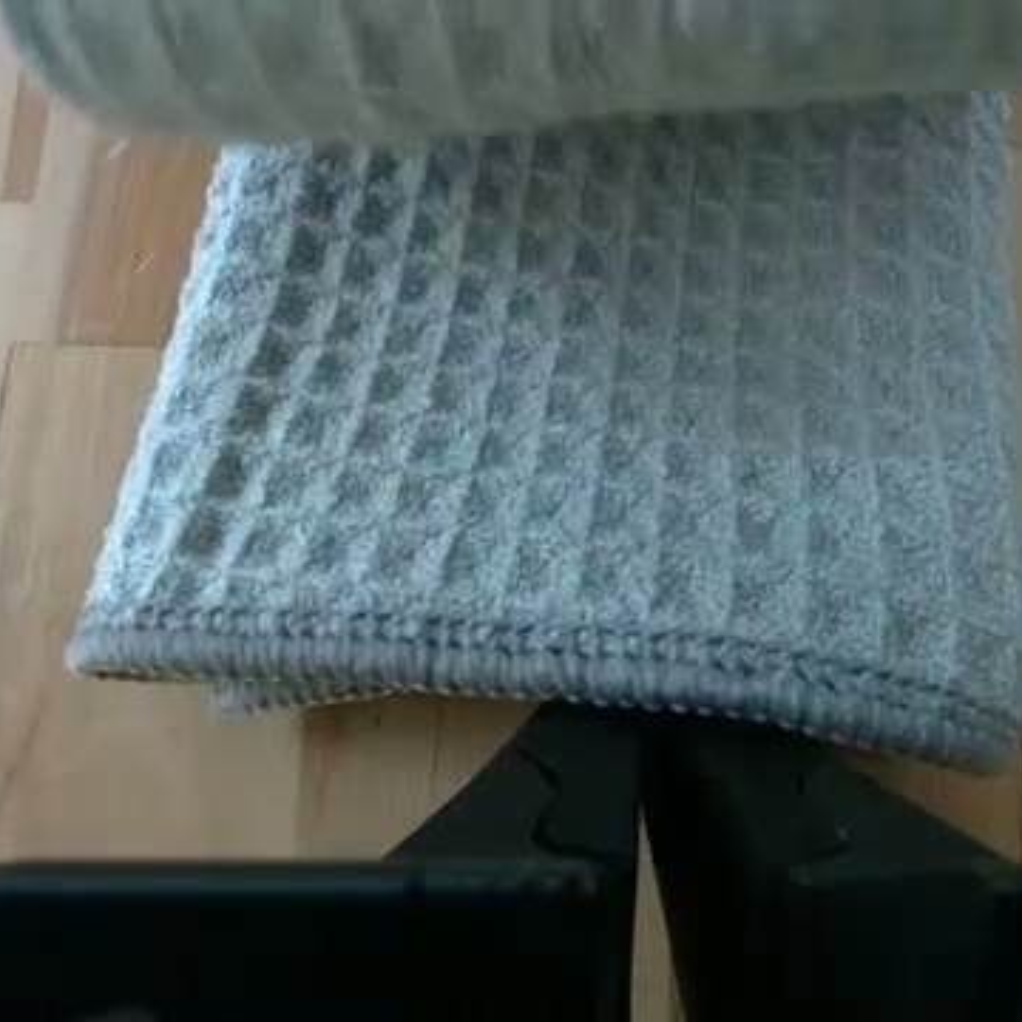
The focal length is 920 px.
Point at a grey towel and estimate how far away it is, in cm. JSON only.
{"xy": [577, 441], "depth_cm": 9.0}
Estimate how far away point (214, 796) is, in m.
0.098
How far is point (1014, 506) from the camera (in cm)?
9.1
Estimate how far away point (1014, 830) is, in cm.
9.5
